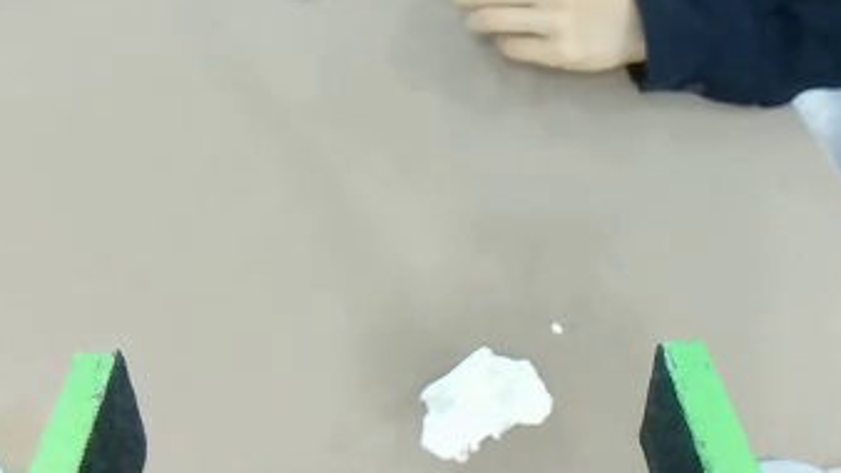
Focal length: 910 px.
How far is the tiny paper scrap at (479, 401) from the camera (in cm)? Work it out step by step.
Physical size ≈ 8.1 cm
Edge pixels: (420, 431), (536, 373)
Apparent size = √((536 − 420)² + (431 − 373)²) = 130 px
Distance = focal length × physical size ÷ apparent size = 910 × 8.1 ÷ 130 = 56.7 cm
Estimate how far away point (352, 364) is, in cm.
56.1
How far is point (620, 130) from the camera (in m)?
0.583
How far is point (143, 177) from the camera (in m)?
0.586
